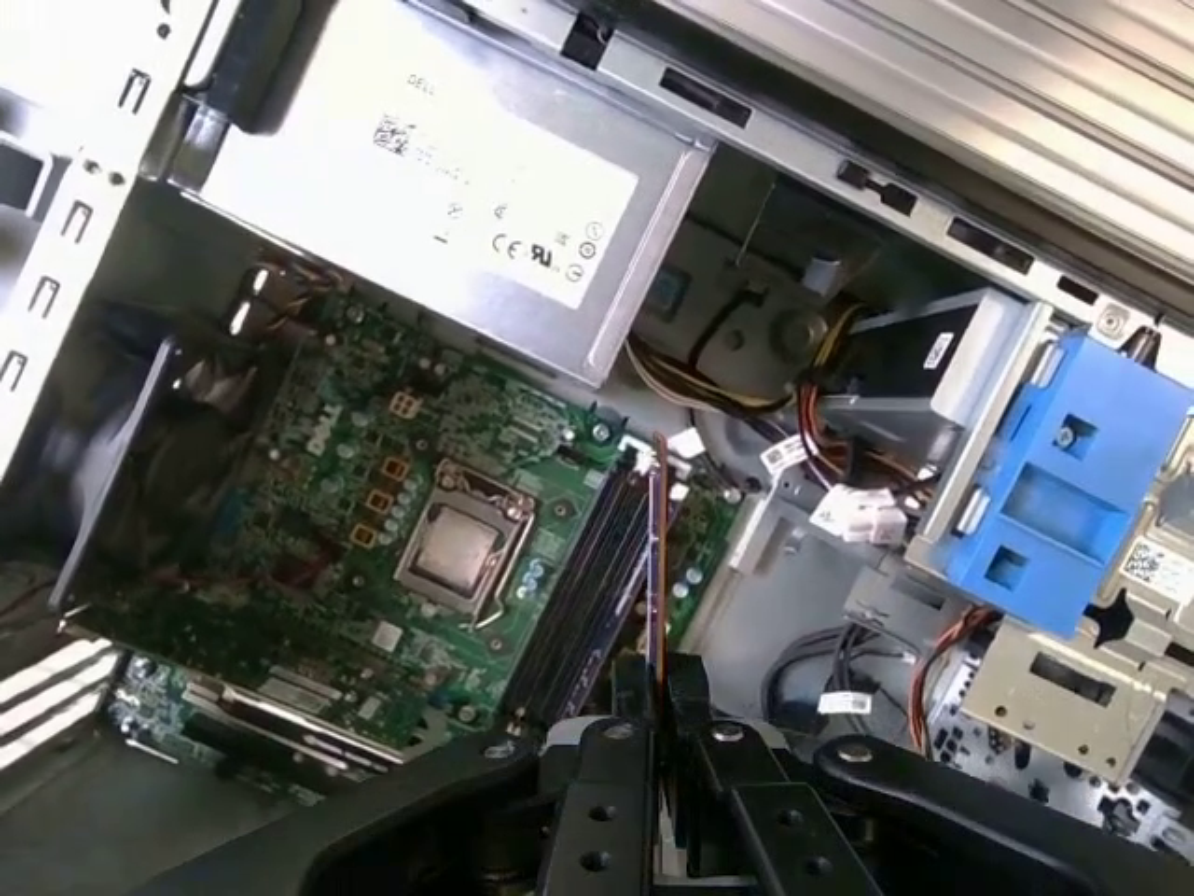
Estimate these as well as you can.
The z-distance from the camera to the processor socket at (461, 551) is 36.2 centimeters.
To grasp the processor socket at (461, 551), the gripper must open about 5.0 centimeters.
